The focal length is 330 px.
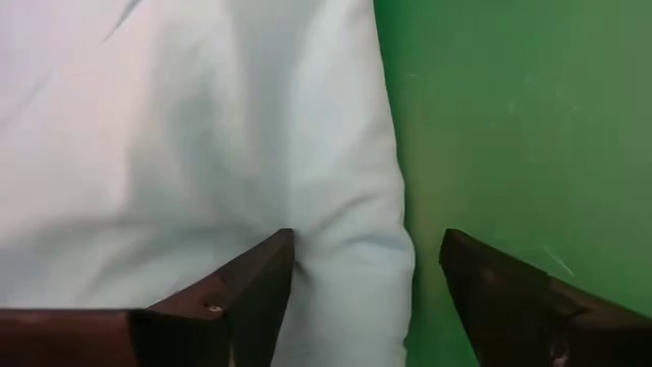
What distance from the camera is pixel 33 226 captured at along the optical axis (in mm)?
130

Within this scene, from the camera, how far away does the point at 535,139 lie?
105 mm

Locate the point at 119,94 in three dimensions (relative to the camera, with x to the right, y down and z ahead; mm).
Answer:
(-86, -38, 134)

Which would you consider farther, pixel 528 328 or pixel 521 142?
pixel 521 142

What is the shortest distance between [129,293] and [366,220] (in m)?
0.10

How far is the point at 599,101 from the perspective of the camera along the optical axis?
0.10m

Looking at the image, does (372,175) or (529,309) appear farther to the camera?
(372,175)

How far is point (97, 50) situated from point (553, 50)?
17.8 centimetres

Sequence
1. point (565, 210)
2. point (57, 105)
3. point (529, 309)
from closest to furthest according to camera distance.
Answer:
point (529, 309) < point (565, 210) < point (57, 105)

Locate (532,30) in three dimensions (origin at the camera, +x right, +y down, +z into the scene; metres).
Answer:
(0.070, -0.054, 0.112)

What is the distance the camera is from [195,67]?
0.426ft

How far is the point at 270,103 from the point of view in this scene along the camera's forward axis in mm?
129

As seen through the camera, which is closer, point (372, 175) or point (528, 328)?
point (528, 328)

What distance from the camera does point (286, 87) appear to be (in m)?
0.13

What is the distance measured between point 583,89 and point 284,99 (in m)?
0.10

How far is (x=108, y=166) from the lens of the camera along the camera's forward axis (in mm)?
129

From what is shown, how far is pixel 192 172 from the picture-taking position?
0.414ft

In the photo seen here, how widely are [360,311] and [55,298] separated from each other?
4.75 inches

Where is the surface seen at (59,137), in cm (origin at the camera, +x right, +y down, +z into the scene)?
(-11.4, -2.1, 13.8)

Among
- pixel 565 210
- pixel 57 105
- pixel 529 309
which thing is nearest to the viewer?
pixel 529 309

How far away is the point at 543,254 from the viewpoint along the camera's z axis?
0.317 ft

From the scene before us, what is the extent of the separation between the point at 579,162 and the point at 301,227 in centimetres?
9.2

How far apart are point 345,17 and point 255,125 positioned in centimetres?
5.4
